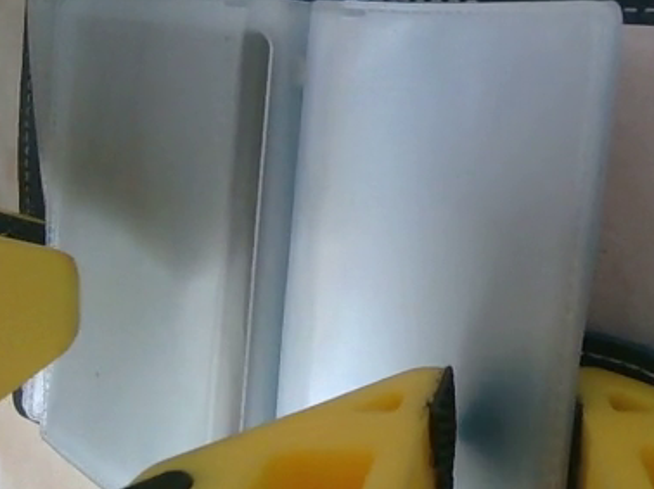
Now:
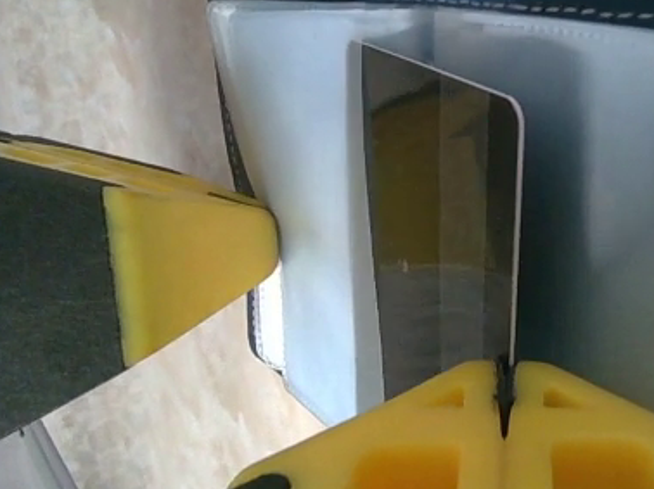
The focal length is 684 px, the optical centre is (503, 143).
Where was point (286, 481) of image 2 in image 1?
on the gripper
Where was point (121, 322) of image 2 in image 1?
out of view
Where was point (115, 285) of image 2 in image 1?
out of view
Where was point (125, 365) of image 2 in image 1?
out of view
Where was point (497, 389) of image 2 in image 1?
on the gripper
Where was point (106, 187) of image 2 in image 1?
out of view
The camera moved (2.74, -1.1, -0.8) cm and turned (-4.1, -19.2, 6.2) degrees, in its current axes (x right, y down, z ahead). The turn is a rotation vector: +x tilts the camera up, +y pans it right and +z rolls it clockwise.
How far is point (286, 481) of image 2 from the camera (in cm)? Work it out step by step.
Match in image 1: it moves with the camera, so can't triangulate
Depth by eye ≈ 6.3 cm
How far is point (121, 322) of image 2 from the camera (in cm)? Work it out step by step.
Match in image 1: out of view, so can't triangulate
Depth by eye ≈ 13.0 cm
